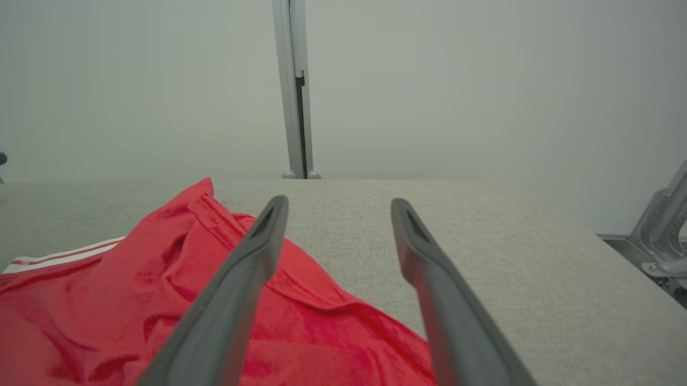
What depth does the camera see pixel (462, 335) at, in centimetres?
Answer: 6.0 centimetres
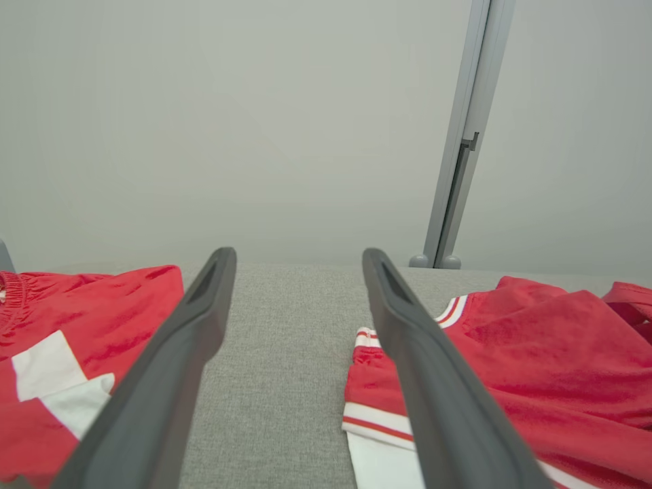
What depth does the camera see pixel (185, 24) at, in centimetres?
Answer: 53.8 centimetres
